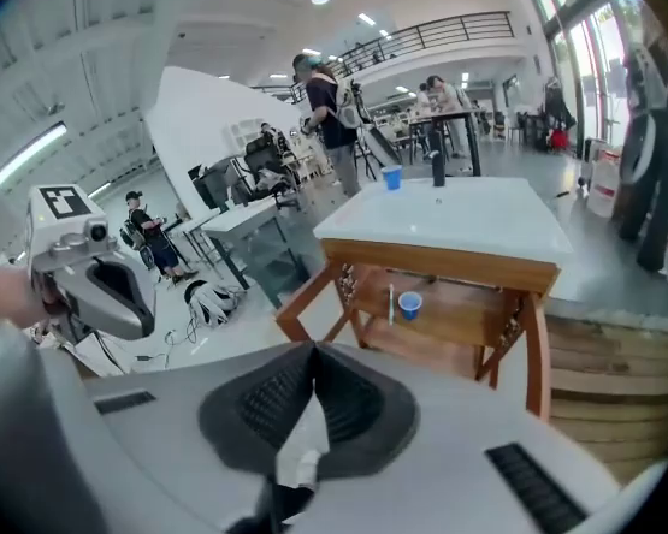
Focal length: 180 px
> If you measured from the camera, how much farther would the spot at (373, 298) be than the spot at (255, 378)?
by 0.658 m
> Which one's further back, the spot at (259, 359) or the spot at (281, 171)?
The spot at (281, 171) is the more distant one.
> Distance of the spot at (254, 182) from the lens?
Approximately 2.373 m.
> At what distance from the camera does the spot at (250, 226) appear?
Roughly 1.037 m from the viewpoint.
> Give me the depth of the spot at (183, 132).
Estimated at 1.843 m.
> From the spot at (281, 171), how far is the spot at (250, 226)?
My estimate is 1.743 m.
